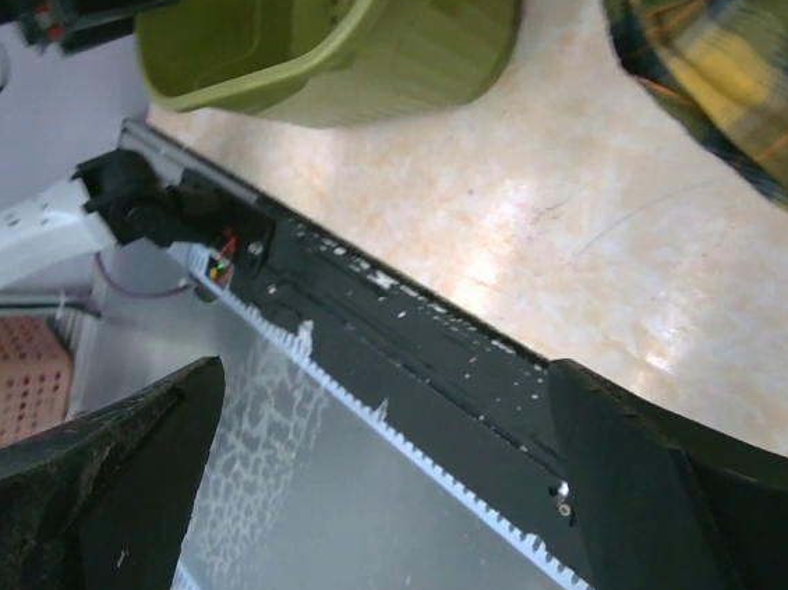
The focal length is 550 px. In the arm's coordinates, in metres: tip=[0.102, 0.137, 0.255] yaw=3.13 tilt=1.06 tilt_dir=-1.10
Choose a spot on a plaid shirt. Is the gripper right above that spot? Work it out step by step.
Plaid shirt: pixel (730, 27)
Where the gripper would land: (643, 318)
Gap right in the picture ≈ 0.053 m
Gap up in the picture ≈ 0.161 m
Picture right, in the arm's axes = (cos(yaw), sin(yaw)) = (cos(3.13), sin(3.13)) = (-1.000, 0.012)
Picture up, in the arm's axes = (-sin(yaw), cos(yaw)) = (-0.012, -1.000)
Move = gap right × picture right + gap up × picture up = 0.053 × (-1.000, 0.012) + 0.161 × (-0.012, -1.000) = (-0.055, -0.160) m
Target = tip + move = (0.102, 0.137) + (-0.055, -0.160) = (0.047, -0.023) m
Distance to move = √((-0.055)² + (-0.160)²) = 0.169 m
Lined up (within 0.02 m)? 0.169 ≥ 0.02, so no
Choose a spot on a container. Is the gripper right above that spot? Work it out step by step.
Container: pixel (387, 24)
Where the gripper would land: (643, 318)
Gap right in the picture ≈ -0.094 m
Gap up in the picture ≈ 0.161 m
Picture right, in the arm's axes = (cos(yaw), sin(yaw)) = (cos(3.13), sin(3.13)) = (-1.000, 0.012)
Picture up, in the arm's axes = (-sin(yaw), cos(yaw)) = (-0.012, -1.000)
Move = gap right × picture right + gap up × picture up = -0.094 × (-1.000, 0.012) + 0.161 × (-0.012, -1.000) = (0.092, -0.162) m
Target = tip + move = (0.102, 0.137) + (0.092, -0.162) = (0.194, -0.025) m
Distance to move = √(0.092² + (-0.162)²) = 0.186 m
Lined up (within 0.02 m)? 0.186 ≥ 0.02, so no
